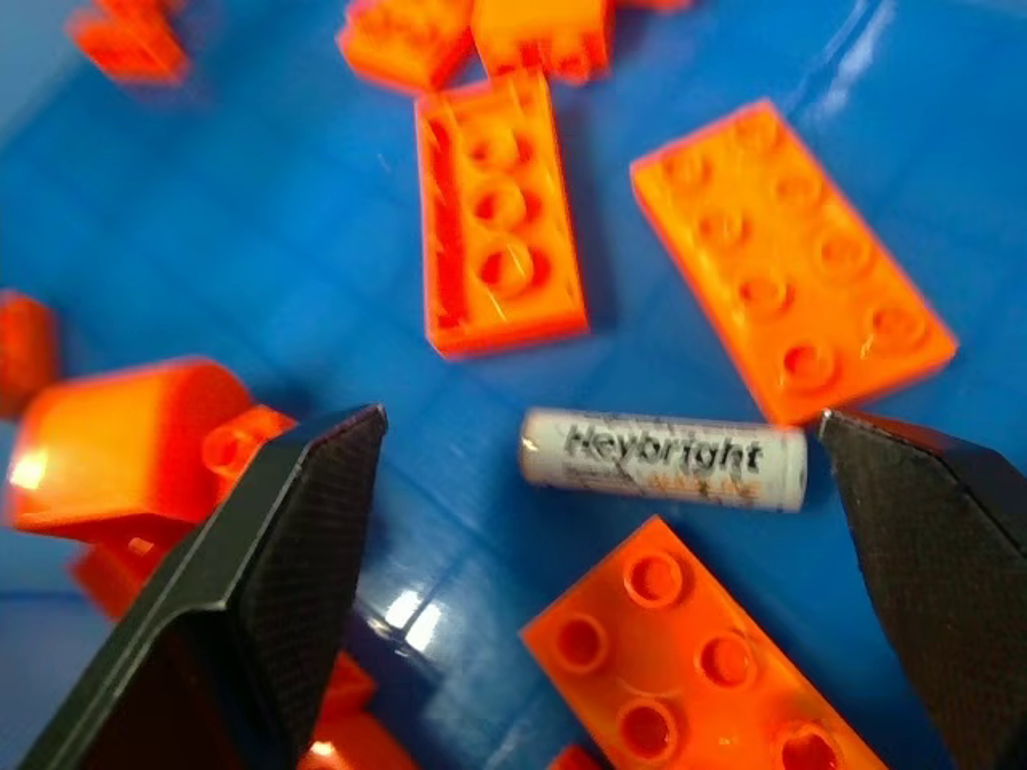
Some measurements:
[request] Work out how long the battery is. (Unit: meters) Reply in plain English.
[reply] It's about 0.049m long.
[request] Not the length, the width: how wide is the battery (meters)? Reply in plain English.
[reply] Just about 0.014m.
